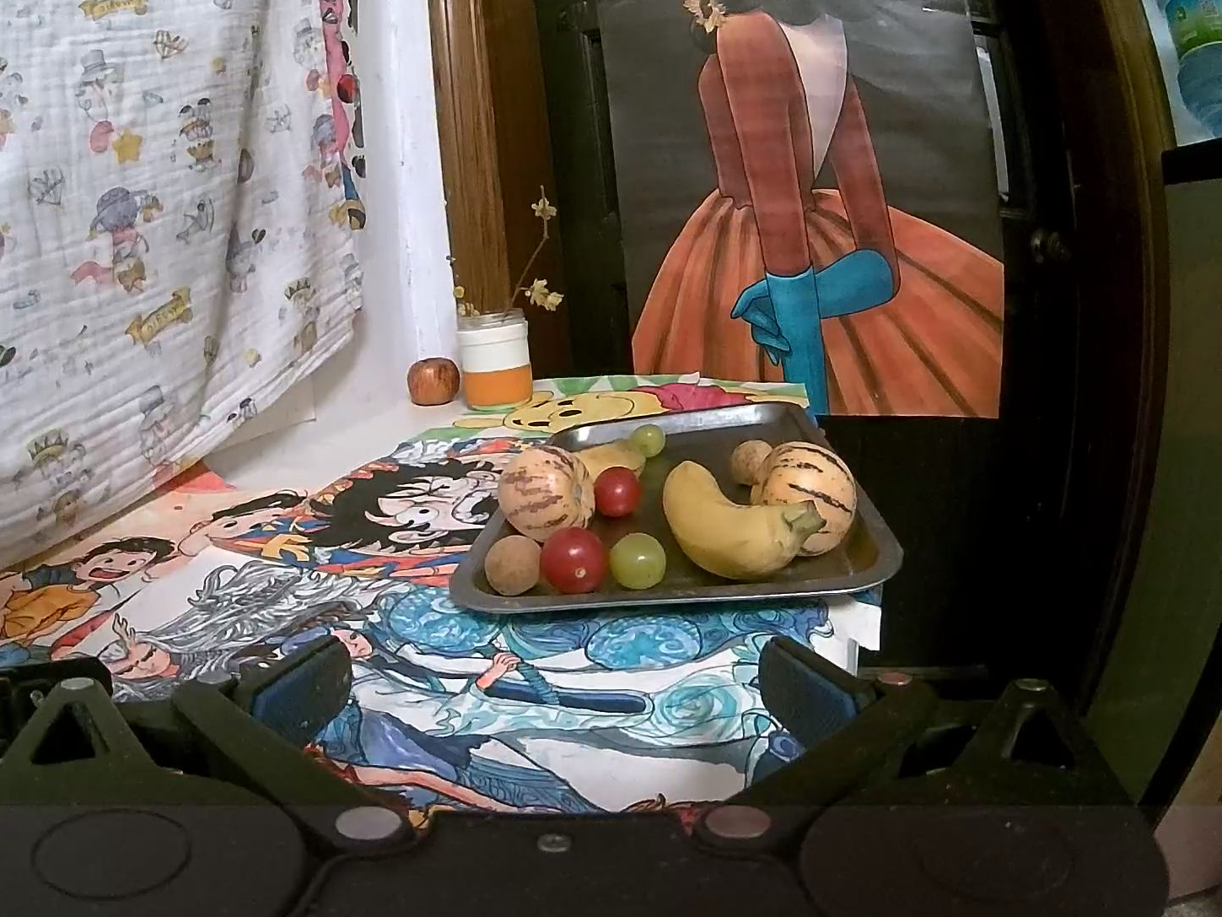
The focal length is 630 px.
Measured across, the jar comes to 0.08 metres.
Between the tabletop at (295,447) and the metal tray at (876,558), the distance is 0.56 metres.
